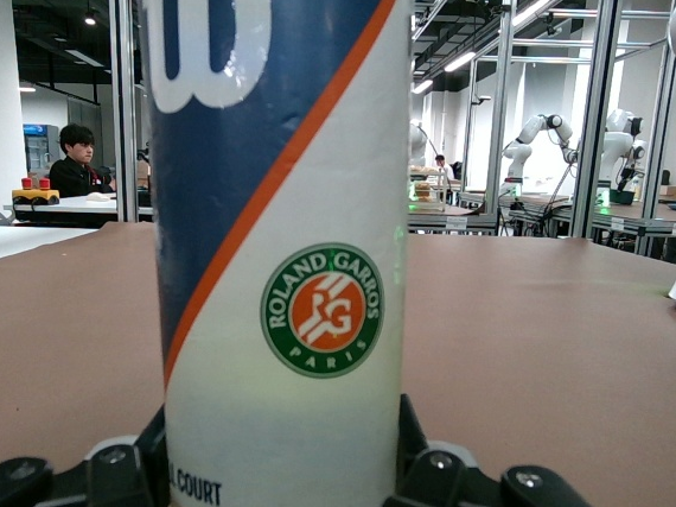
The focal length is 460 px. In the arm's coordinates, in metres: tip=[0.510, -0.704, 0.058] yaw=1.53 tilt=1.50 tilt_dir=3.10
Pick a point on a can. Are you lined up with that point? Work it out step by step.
Can: pixel (276, 65)
Where the gripper would land if lowered vertically: below the image
Gap right in the image ≈ 0.000 m
Gap up in the image ≈ -0.061 m, after correcting for the viewing angle (in raw pixels, the point is above the landing spot)
Image right, in the arm's axes = (cos(yaw), sin(yaw)) = (cos(1.53), sin(1.53)) = (0.041, 0.999)
Image up, in the arm's axes = (-sin(yaw), cos(yaw)) = (-0.999, 0.041)
Move = gap right × image right + gap up × image up = 0.000 × (0.041, 0.999) + (-0.061) × (-0.999, 0.041) = (0.061, -0.003) m
New position = tip + move = (0.510, -0.704) + (0.061, -0.003) = (0.571, -0.707) m
Distance to move = √(0.061² + (-0.003)²) = 0.061 m
Lined up (within 0.02 m)? 0.061 ≥ 0.02, so no
